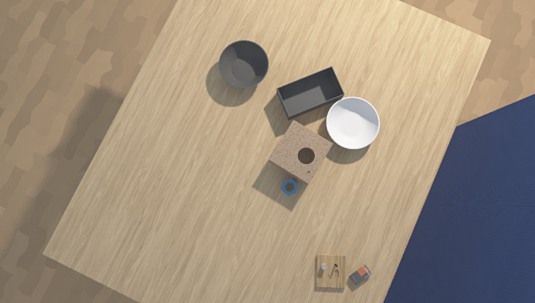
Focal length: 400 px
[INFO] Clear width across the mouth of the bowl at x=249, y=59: 126 millimetres
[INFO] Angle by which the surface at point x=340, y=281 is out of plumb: 89 degrees
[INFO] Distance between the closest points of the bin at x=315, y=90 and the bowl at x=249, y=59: 43 millimetres
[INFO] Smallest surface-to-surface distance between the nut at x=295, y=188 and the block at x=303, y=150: 8 millimetres
